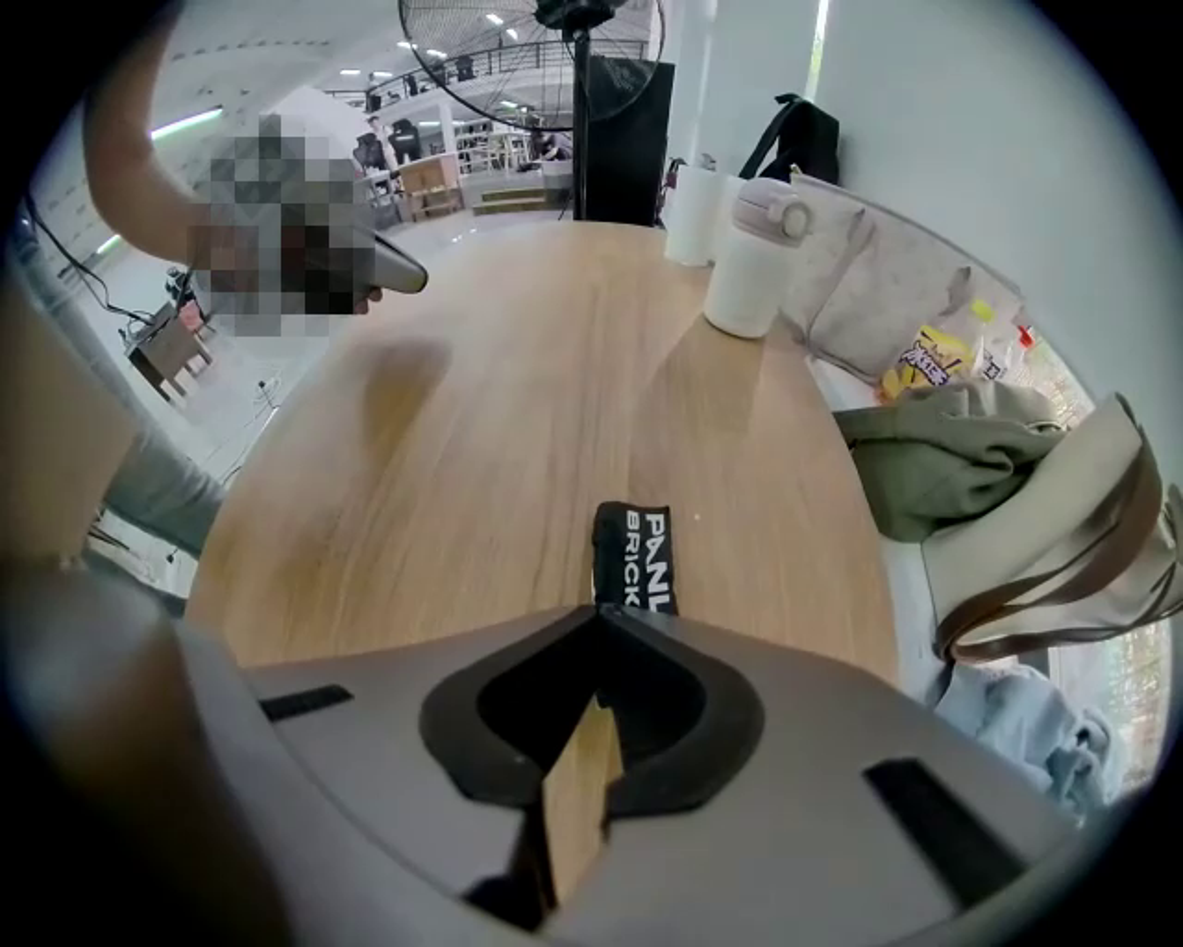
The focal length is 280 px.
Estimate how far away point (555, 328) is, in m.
0.229
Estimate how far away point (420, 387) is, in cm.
18.8
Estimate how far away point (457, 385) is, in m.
0.189
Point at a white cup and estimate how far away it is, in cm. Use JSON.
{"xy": [753, 278], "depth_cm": 18.6}
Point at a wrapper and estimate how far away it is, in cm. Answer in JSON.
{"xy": [634, 550], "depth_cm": 12.9}
